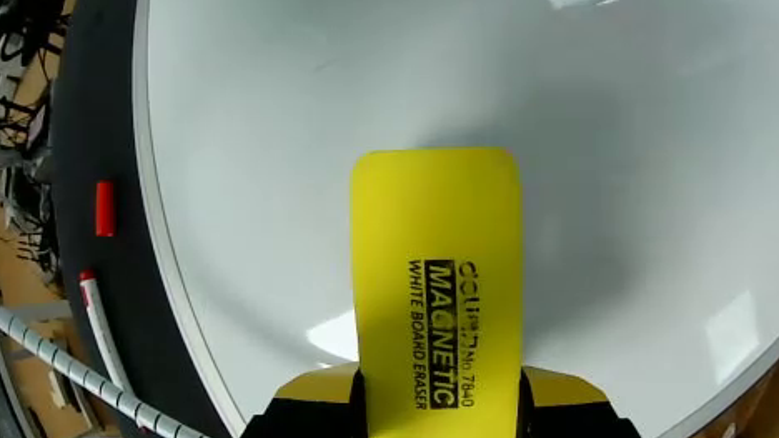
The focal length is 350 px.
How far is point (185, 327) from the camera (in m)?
0.155
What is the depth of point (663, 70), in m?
0.153
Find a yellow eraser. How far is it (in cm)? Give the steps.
Position in the image: (435, 210)
Endpoints: (357, 316), (521, 316)
Apparent size = 521 - 357 = 164 px
Real size ≈ 4.3 cm
Distance from the camera = focal length * real size / apparent size = 350 * 4.3 / 164 = 9.2 cm
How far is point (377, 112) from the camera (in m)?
0.157
